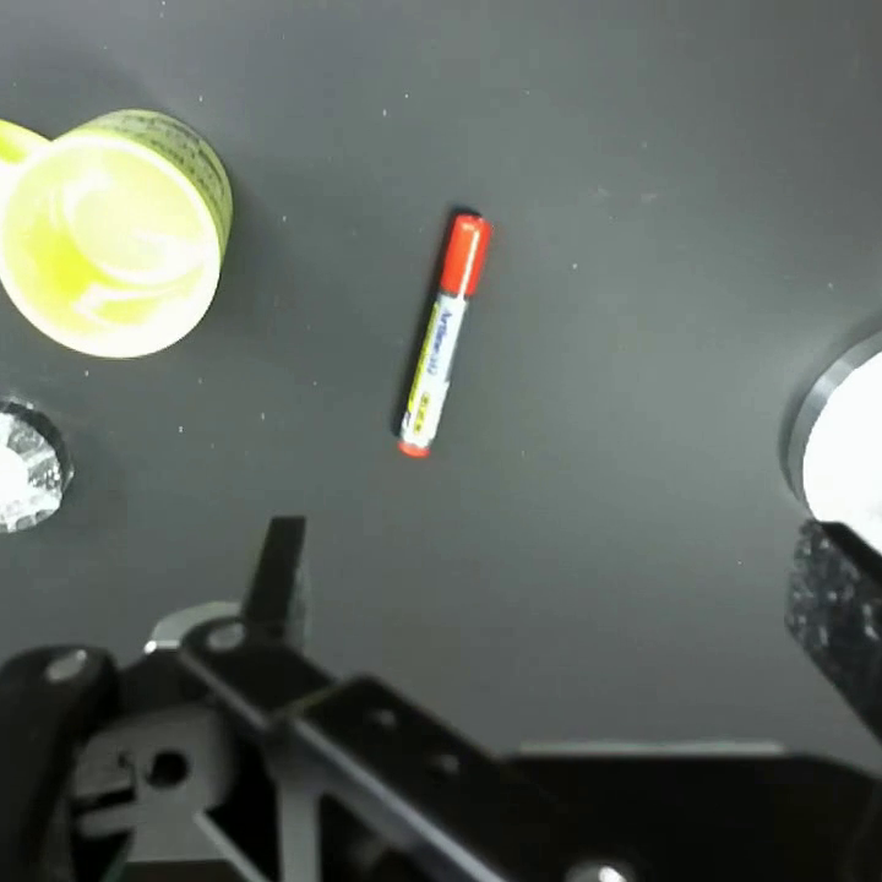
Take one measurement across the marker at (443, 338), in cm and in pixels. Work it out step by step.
Physical size ≈ 13.2 cm
Opposite edges: (414, 456), (475, 214)
Apparent size = sqrt((475 - 414)^2 + (456 - 214)^2) = 250 px
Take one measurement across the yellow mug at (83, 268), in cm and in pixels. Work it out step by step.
Physical size ≈ 8.7 cm
Opposite edges: (79, 127), (86, 353)
Apparent size = sqrt((86 - 79)^2 + (353 - 127)^2) = 226 px
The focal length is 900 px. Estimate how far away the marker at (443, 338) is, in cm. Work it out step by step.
Distance from the camera = focal length * physical size / apparent size = 900 * 13.2 / 250 = 47.5 cm
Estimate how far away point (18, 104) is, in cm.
41.1
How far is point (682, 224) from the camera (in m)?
0.463
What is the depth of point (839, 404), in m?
0.496
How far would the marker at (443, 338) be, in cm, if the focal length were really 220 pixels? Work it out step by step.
Distance from the camera = focal length * physical size / apparent size = 220 * 13.2 / 250 = 11.6 cm
